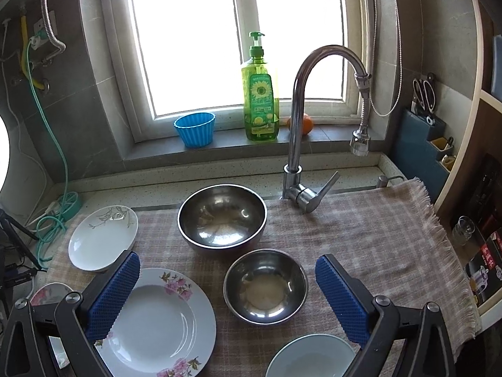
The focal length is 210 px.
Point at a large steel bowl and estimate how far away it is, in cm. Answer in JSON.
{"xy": [222, 215], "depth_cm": 38.0}
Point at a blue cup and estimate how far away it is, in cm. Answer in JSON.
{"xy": [194, 129], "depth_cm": 51.3}
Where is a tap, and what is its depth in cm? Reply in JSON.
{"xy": [298, 118], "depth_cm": 33.6}
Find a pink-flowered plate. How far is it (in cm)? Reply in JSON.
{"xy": [159, 323], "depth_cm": 26.7}
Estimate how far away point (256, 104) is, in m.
0.481
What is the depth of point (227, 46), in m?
0.502
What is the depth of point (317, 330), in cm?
23.9
